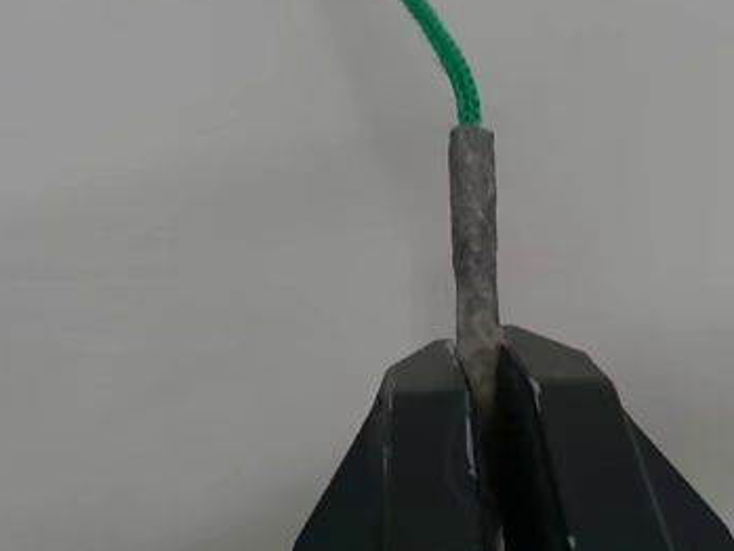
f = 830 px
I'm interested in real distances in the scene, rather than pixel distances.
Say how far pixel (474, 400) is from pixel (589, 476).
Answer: About 22 mm.
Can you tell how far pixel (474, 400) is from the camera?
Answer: About 87 mm.
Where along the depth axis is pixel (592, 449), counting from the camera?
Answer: About 68 mm.
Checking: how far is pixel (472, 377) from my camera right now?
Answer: About 88 mm.
